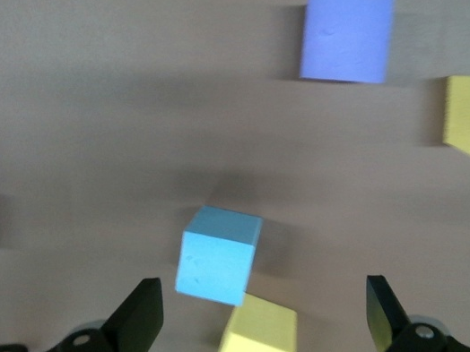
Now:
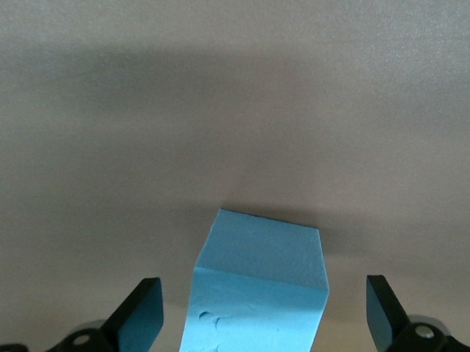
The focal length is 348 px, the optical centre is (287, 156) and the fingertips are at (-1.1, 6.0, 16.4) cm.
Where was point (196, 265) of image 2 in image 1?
[185, 230]
